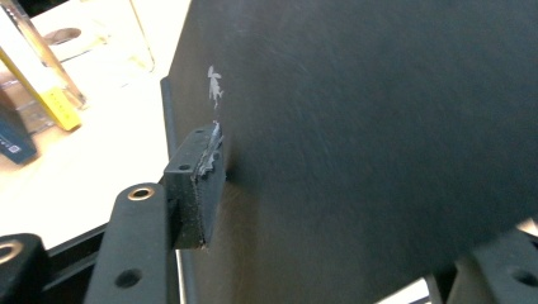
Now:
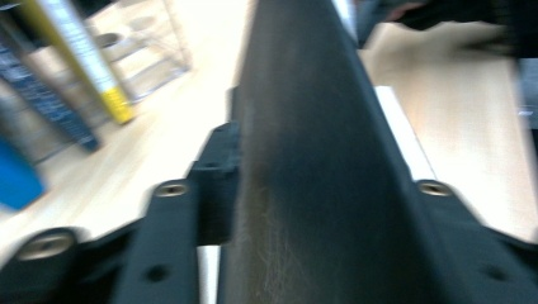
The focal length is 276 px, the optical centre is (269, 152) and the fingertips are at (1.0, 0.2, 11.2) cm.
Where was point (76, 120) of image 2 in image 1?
[5, 126]
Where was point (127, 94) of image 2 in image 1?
[79, 96]
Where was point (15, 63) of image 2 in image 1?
out of view
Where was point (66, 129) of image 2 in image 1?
out of view
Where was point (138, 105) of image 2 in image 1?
[91, 109]
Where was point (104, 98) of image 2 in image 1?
[48, 100]
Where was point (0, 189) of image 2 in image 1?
out of view
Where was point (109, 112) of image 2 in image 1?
[54, 115]
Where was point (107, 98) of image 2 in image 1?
[52, 100]
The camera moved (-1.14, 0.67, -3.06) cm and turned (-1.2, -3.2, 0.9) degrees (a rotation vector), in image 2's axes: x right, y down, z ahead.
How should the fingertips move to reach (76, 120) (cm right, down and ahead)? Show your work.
In image 1: (5, 126)
Lens distortion: small
Without the rotation = (5, 126) rotated by (1.2, 3.2, -0.9) degrees = (32, 125)
Disparity in x = 32 - 76 = -44 px
Pixels from centre = 32 - 269 = -237 px
Depth = (focal length * move right - pixels from centre * move ahead) / disparity = (276 * (-1.14) - (-237) * (-3.06)) / (-44) = (-314.64 - 725.22) / (-44) = -1039.86 / (-44) = 23.6 cm
Right of the camera = (x - centre x) * depth / focal length = (76 - 269) * 23.6 / 276 = -16.5 cm
Down from the camera = (y - centre y) * depth / focal length = (120 - 152) * 23.6 / 276 = -2.7 cm
Offset = (right, down, depth) - fingertips = (-16.5, -2.7, 23.6) - (1.0, 0.2, 11.2) = (-17.5, -2.9, 12.4) cm
Is that point where the fingertips would close? no
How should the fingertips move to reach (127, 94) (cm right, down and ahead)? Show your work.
In image 1: (79, 96)
Lens distortion: small
Without the rotation = (79, 96) rotated by (1.2, 3.2, -0.9) degrees = (99, 95)
Disparity in x = 99 - 127 = -28 px
Pixels from centre = 99 - 269 = -170 px
Depth = (focal length * move right - pixels from centre * move ahead) / disparity = (276 * (-1.14) - (-170) * (-3.06)) / (-28) = (-314.64 - 520.2) / (-28) = -834.84 / (-28) = 29.8 cm
Right of the camera = (x - centre x) * depth / focal length = (127 - 269) * 29.8 / 276 = -15.3 cm
Down from the camera = (y - centre y) * depth / focal length = (94 - 152) * 29.8 / 276 = -6.3 cm
Offset = (right, down, depth) - fingertips = (-15.3, -6.3, 29.8) - (1.0, 0.2, 11.2) = (-16.3, -6.5, 18.6) cm
Is that point where the fingertips would close? no
